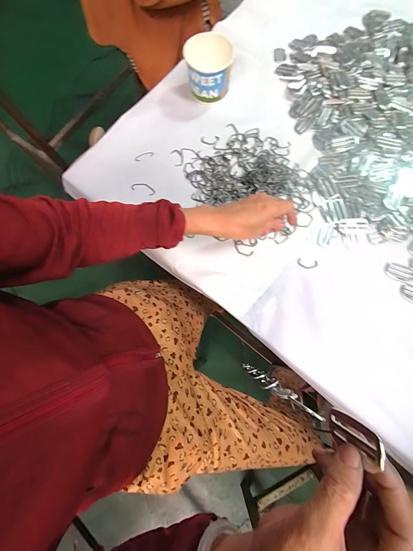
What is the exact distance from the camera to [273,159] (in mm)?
476

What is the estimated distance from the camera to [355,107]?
484mm

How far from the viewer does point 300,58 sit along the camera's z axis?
52.7 centimetres

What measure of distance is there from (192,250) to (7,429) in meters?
0.322

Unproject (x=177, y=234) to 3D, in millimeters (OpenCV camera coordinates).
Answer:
(-40, -57, 337)

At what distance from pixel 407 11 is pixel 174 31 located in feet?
1.783

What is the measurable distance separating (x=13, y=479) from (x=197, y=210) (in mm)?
315

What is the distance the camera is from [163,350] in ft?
1.478

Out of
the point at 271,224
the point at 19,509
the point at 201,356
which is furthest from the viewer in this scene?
the point at 201,356

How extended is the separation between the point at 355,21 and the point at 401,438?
33.30 inches

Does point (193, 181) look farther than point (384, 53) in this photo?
No

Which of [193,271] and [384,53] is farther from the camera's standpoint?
[384,53]

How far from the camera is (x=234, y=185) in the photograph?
463 mm

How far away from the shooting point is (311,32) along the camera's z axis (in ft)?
1.823

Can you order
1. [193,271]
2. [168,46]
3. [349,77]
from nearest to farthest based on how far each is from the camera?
1. [193,271]
2. [349,77]
3. [168,46]

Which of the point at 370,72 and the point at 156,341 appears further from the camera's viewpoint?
the point at 370,72

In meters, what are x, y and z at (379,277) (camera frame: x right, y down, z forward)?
(0.297, 0.004, 0.419)

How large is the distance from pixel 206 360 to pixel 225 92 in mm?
971

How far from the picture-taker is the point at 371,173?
1.486ft

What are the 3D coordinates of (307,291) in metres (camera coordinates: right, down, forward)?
(0.169, 0.027, 0.410)

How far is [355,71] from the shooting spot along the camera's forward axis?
50.3 centimetres

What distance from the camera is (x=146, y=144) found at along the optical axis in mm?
492

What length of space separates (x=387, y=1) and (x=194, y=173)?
25.22 inches
